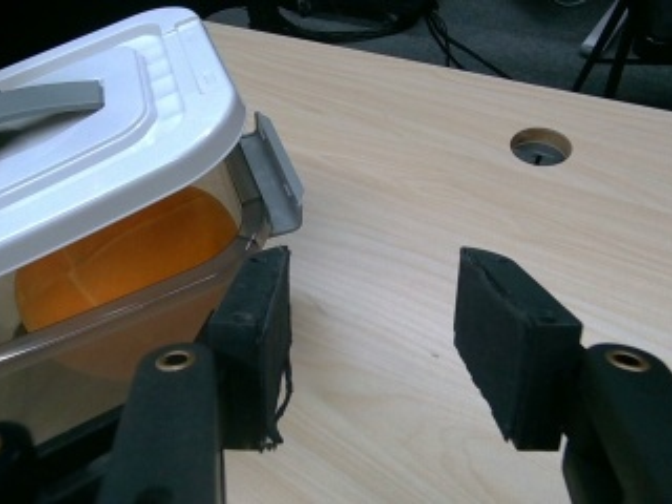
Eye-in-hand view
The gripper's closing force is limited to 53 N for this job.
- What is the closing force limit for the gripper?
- The closing force limit is 53 N.
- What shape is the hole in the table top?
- The hole in the table top is round.
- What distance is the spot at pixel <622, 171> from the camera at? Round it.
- 0.36 m
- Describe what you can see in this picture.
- An open black gripper is held over a light wooden table, beside a clear container with a white lid and something orange inside.
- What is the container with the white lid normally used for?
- It is normally used for storing and carrying things.
